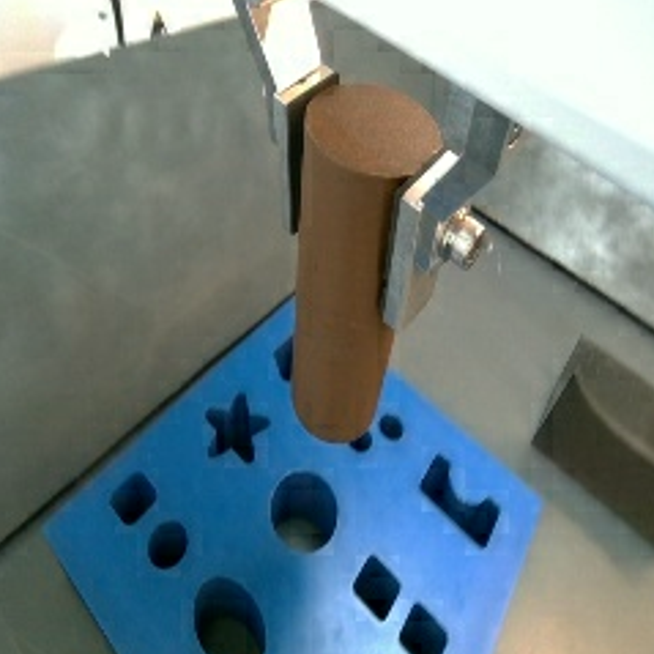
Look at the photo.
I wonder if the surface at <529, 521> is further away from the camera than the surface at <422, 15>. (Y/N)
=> Y
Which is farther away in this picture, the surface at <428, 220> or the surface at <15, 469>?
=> surface at <15, 469>
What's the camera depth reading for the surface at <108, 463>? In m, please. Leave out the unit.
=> 0.320
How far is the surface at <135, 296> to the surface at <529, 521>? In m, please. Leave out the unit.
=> 0.316
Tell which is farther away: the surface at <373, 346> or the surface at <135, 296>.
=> surface at <135, 296>
